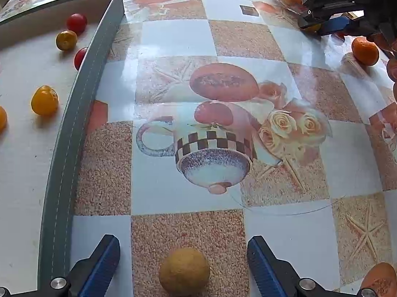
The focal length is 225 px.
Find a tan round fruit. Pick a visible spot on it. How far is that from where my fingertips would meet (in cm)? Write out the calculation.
Where the fingertips would meet: at (182, 238), depth ≈ 13.1 cm
Tan round fruit: at (184, 270), depth ≈ 9.8 cm
Ahead = object depth - fingertip depth = 9.8 - 13.1 = -3.3 cm
Right of the fingertips ≈ 0.1 cm
Down from the fingertips ≈ 0.7 cm
Distance = √(ahead² + right² + down²) = √((-3.3)² + 0.1² + 0.7²) = 3.4 cm
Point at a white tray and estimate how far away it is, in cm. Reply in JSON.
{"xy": [10, 186], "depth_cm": 12.7}
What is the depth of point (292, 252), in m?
0.121
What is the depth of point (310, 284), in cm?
7.0
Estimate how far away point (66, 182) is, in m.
0.117
